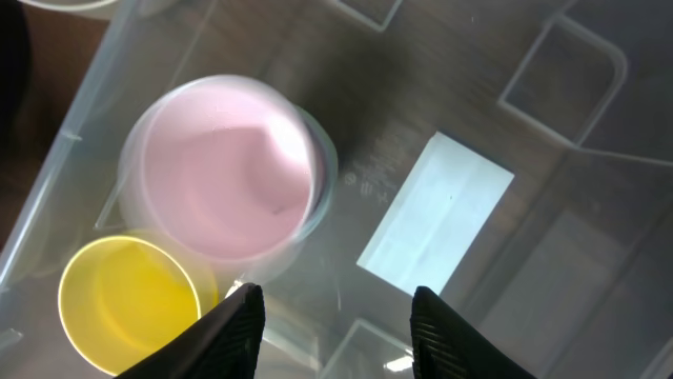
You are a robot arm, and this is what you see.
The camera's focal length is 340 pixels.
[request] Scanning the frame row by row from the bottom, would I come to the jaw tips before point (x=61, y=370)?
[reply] No
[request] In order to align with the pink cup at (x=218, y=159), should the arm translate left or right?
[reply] Left
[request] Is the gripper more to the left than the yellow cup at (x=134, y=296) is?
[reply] No
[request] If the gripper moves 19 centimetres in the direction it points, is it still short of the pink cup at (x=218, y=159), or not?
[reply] No
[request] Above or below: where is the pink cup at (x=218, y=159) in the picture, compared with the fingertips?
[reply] Above
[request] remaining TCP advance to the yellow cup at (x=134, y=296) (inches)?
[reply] Roughly 3.8 inches
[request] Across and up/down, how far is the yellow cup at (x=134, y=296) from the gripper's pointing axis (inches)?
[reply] 5.1 inches left, 3.2 inches down
